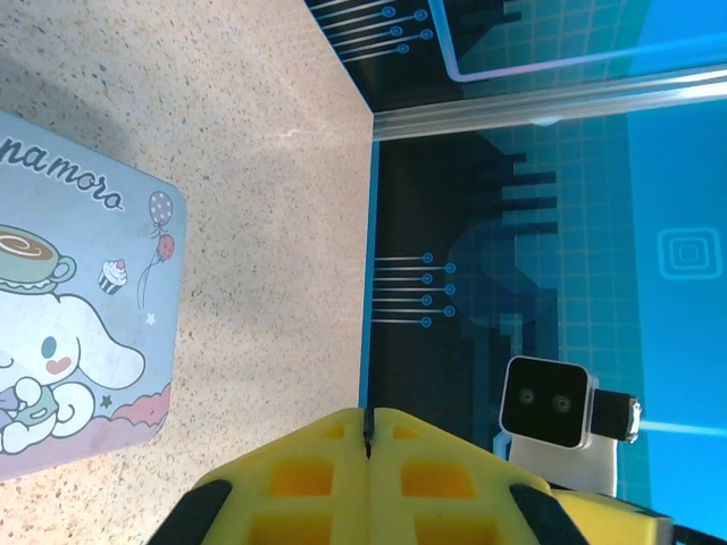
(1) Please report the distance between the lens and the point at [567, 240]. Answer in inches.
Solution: Roughly 27.5 in.
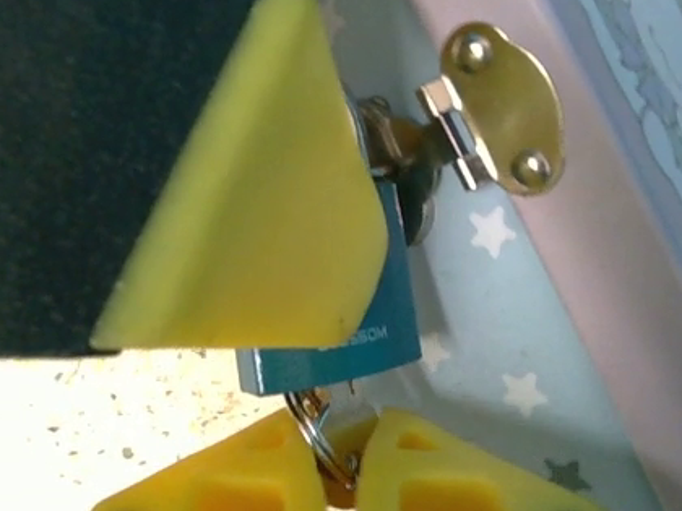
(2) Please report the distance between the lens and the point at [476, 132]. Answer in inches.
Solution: Roughly 3.3 in.
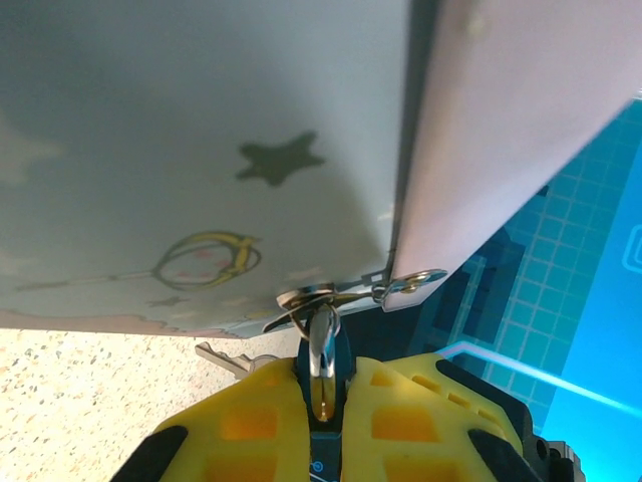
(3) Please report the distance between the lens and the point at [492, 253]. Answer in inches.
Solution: Roughly 26.2 in.
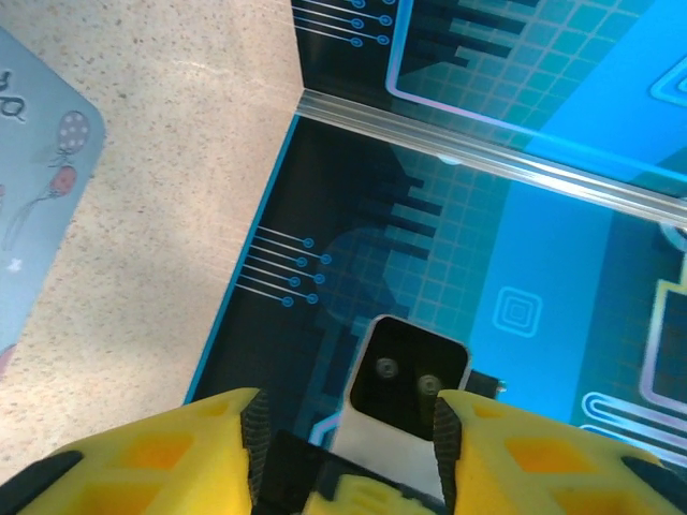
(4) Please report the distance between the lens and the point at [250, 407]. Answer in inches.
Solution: Roughly 3.5 in.
